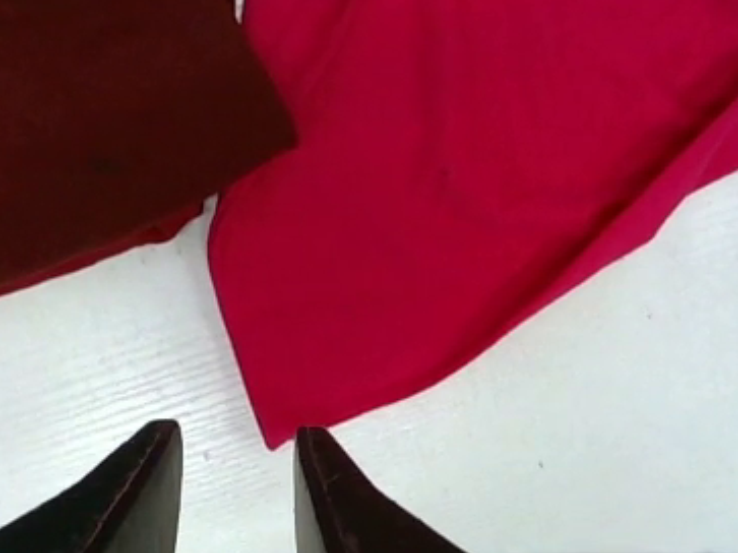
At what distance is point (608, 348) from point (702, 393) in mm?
46

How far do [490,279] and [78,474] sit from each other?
0.572ft

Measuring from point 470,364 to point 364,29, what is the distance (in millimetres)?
129

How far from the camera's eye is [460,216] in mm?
299

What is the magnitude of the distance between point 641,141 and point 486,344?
3.61 inches

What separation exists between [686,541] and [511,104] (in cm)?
20.0

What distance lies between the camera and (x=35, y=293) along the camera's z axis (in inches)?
10.84

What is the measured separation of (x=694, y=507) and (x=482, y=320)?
0.128 meters

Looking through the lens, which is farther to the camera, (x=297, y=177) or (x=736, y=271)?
(x=736, y=271)

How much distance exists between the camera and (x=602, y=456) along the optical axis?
33.2cm

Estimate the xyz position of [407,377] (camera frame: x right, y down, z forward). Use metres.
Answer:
(0.014, 0.039, 0.307)

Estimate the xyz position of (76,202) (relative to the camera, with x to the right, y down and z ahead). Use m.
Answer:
(-0.087, -0.022, 0.231)

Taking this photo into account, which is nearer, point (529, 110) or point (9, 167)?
point (9, 167)

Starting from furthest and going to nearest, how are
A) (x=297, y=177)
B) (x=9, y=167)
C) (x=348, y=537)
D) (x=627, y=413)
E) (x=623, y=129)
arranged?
(x=627, y=413), (x=623, y=129), (x=297, y=177), (x=9, y=167), (x=348, y=537)

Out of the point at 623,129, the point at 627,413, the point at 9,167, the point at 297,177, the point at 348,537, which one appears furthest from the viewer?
the point at 627,413

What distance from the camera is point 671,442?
33.7 cm

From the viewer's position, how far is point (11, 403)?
0.921ft

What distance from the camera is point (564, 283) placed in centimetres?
31.2

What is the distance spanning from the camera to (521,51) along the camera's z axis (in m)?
0.292

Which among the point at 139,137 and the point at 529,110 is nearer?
the point at 139,137

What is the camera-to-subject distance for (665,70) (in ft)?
0.998

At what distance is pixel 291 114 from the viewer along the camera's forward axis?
0.914ft

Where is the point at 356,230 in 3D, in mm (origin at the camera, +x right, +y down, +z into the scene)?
(-5, -16, 292)
